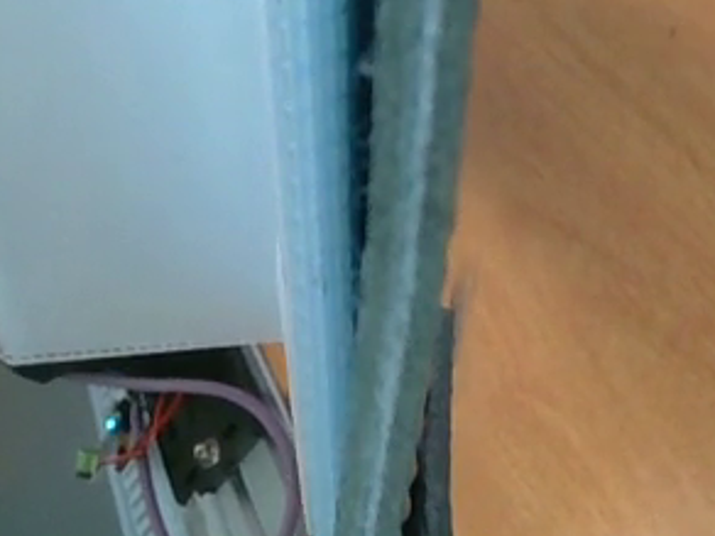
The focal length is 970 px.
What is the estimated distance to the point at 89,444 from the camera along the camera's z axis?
1.944 ft

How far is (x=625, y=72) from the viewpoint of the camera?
1.270 ft

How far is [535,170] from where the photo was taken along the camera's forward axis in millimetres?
405

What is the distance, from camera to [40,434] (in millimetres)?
643

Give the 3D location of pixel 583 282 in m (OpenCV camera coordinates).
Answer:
(0.086, 0.006, 0.368)

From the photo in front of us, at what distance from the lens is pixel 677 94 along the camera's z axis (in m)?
0.365

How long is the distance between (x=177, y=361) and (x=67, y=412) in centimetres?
15.0

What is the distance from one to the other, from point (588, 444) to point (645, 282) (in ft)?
0.203

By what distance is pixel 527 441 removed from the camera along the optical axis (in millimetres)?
364

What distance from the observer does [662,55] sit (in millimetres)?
376

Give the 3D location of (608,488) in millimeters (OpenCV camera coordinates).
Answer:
(87, 76, 334)

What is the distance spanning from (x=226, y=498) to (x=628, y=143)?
25.9cm

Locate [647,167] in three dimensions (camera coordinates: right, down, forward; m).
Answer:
(0.110, -0.038, 0.364)

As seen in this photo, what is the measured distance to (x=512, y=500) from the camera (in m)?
0.360

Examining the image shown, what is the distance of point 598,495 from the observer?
1.100 feet
